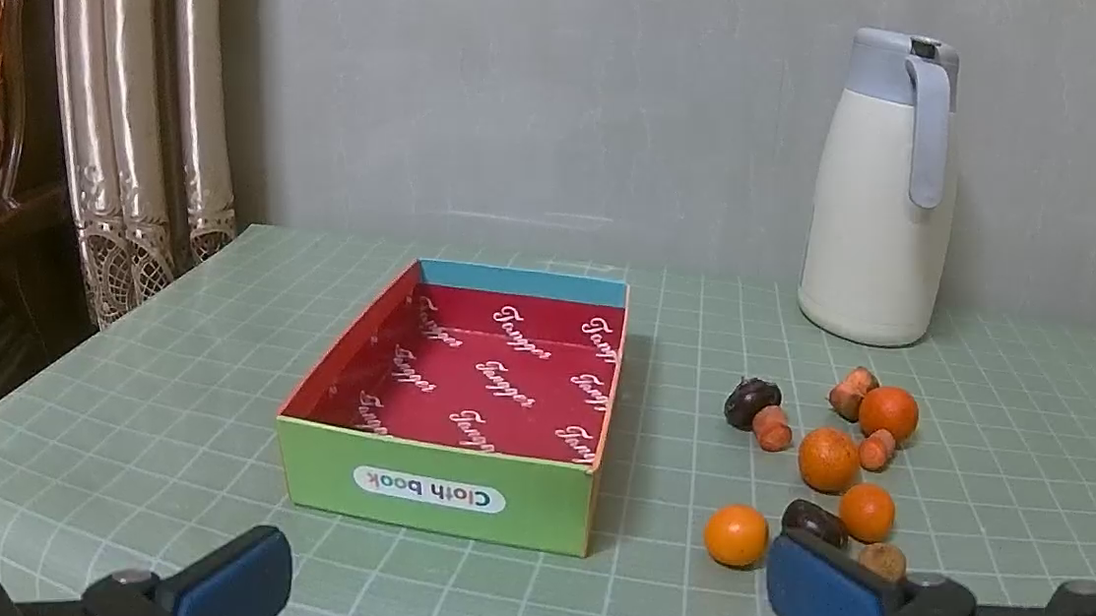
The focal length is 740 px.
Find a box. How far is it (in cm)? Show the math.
Position in the image: (455, 409)
Endpoints: (311, 369), (609, 420)
Apparent span = sqrt((609 - 311)^2 + (420 - 369)^2) = 302 px
Physical span ≈ 19.1 cm
Depth = focal length * physical span / apparent span = 740 * 19.1 / 302 = 46.8 cm
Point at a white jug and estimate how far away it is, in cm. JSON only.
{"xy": [887, 165], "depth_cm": 51.9}
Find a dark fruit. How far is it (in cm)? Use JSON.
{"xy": [756, 392], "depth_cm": 46.1}
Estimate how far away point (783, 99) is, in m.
0.661
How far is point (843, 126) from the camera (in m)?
0.547
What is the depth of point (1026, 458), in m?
0.444
